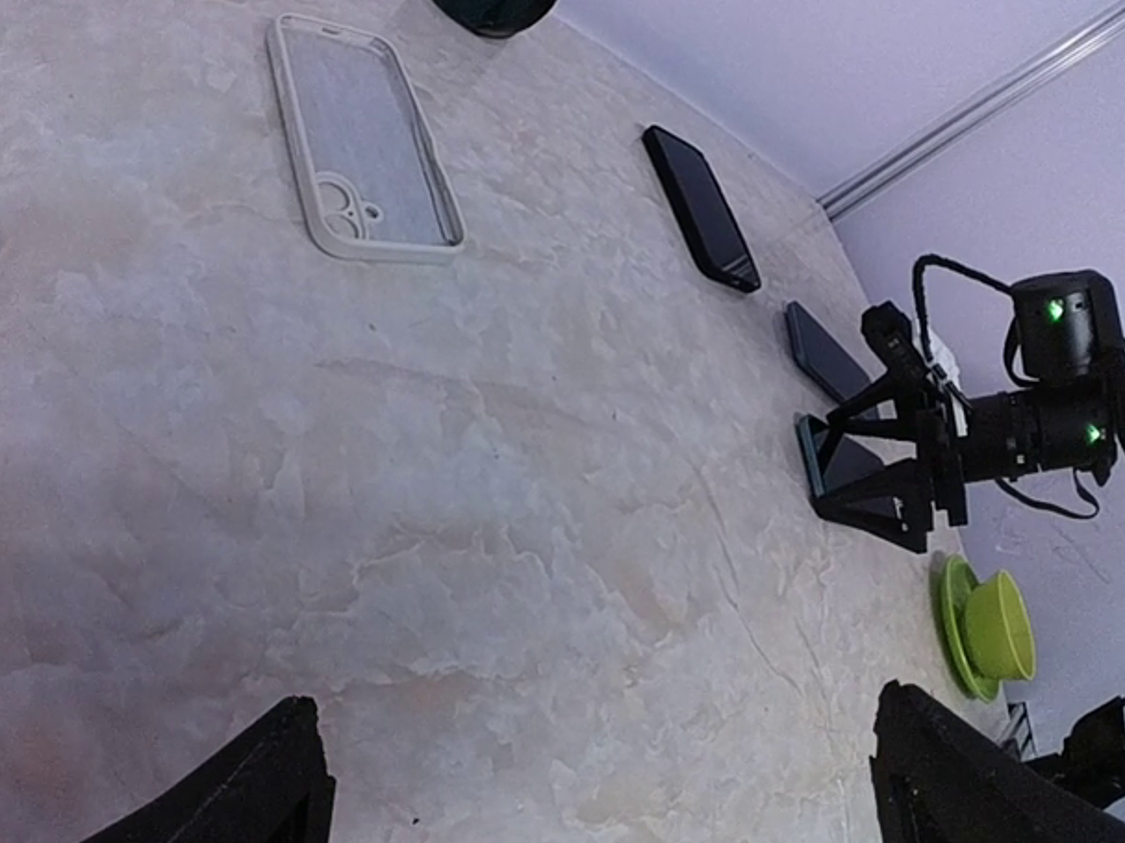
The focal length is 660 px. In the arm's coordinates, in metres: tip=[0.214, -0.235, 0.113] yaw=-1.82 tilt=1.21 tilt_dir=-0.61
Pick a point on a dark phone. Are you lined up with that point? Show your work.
Dark phone: pixel (697, 202)
Spot straight below the gripper: (340, 756)
Offset right in the image ≈ 0.195 m
Offset up in the image ≈ 0.391 m
Image right, in the arm's axes = (cos(yaw), sin(yaw)) = (cos(-1.82), sin(-1.82)) = (-0.247, -0.969)
Image up, in the arm's axes = (-sin(yaw), cos(yaw)) = (0.969, -0.247)
Move = offset right * image right + offset up * image up = 0.195 * (-0.247, -0.969) + 0.391 * (0.969, -0.247) = (0.331, -0.286) m
New position = tip + move = (0.214, -0.235) + (0.331, -0.286) = (0.545, -0.521) m
Distance to move = sqrt(0.331^2 + (-0.286)^2) = 0.437 m
Lined up (within 0.02 m)? 0.437 >= 0.02, so no
